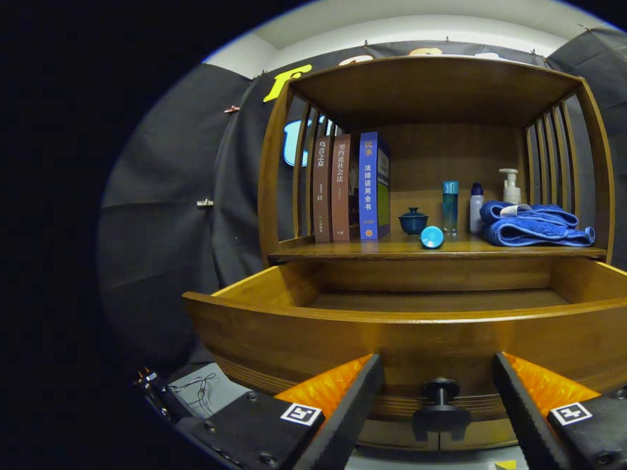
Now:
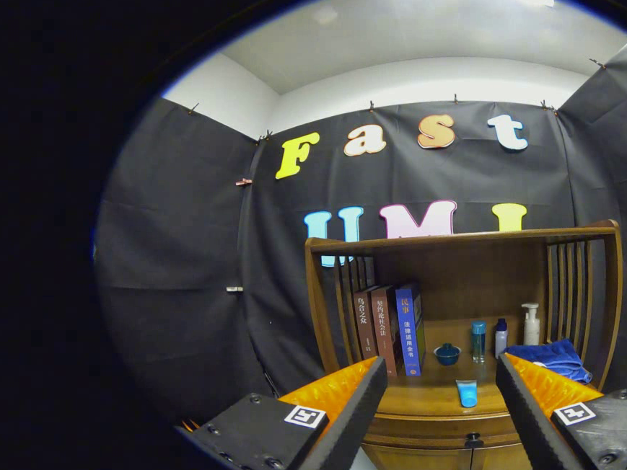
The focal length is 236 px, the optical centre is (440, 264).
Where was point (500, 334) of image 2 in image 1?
[475, 199]
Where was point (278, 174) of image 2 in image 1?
[265, 98]
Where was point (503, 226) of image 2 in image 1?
hidden
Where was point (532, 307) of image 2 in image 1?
[511, 172]
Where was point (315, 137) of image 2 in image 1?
[307, 67]
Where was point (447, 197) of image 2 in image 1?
hidden
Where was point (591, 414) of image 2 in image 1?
on the gripper
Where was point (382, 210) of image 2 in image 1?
hidden
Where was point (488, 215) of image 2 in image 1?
hidden
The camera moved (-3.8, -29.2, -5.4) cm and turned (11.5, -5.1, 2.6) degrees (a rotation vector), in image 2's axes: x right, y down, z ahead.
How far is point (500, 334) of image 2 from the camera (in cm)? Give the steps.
In image 1: (475, 199)
Lens distortion: too large to triangulate
Depth ≈ 61.0 cm
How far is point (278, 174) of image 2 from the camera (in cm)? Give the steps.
In image 1: (265, 98)
Lens distortion: too large to triangulate
Depth ≈ 104.3 cm
